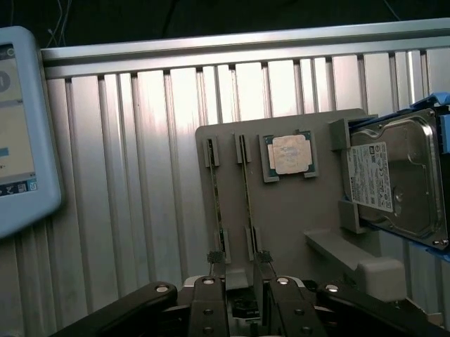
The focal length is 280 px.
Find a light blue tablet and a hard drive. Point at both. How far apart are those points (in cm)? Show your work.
Light blue tablet: at (22, 126), depth ≈ 29.9 cm
Hard drive: at (394, 180), depth ≈ 23.1 cm
Gap in the image plane ≈ 36.8 cm
Depth gap = 29.9 - 23.1 = 6.8 cm
Straight-line distance = √(gap in the image plane² + depth gap²) = √(36.8² + 6.8²) = 37.4 cm
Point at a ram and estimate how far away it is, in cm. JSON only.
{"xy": [248, 196], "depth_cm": 32.3}
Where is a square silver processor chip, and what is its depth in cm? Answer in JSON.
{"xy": [290, 154], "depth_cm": 31.9}
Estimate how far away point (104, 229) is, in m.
0.332
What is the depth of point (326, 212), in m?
0.333
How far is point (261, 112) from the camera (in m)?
0.338
